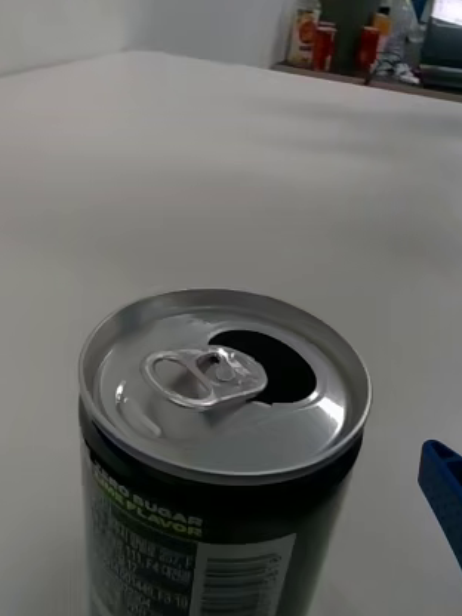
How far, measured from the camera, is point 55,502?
198mm

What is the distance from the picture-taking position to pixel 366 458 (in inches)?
9.12

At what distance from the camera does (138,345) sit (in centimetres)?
11.3

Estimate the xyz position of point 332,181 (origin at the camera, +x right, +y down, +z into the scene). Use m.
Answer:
(0.085, -0.106, 0.490)

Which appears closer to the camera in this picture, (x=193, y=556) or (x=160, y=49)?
(x=193, y=556)

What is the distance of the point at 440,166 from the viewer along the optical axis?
55.2cm

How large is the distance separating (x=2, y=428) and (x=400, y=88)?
154.1 cm

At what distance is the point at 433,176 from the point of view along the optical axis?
0.526 meters

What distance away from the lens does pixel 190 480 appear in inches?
3.54

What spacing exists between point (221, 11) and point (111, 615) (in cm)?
124.4

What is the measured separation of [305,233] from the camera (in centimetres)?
40.0

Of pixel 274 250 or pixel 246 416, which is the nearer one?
pixel 246 416

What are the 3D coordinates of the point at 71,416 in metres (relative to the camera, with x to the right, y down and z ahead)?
(-0.064, 0.044, 0.232)

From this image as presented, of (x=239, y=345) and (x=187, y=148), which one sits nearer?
(x=239, y=345)

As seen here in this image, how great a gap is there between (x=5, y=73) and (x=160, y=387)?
0.725 m

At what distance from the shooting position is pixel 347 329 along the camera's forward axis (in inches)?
12.06

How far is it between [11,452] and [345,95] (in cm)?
68.5

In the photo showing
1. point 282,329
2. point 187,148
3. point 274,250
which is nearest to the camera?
point 282,329

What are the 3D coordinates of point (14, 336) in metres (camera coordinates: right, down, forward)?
(-0.103, 0.014, 0.273)

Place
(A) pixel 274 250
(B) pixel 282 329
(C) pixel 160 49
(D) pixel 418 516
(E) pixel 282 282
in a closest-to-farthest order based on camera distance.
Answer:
(B) pixel 282 329, (D) pixel 418 516, (E) pixel 282 282, (A) pixel 274 250, (C) pixel 160 49

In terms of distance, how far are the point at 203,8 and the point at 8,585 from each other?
1.141 metres

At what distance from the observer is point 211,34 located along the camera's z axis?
116.1cm

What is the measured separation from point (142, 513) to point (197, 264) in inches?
10.26
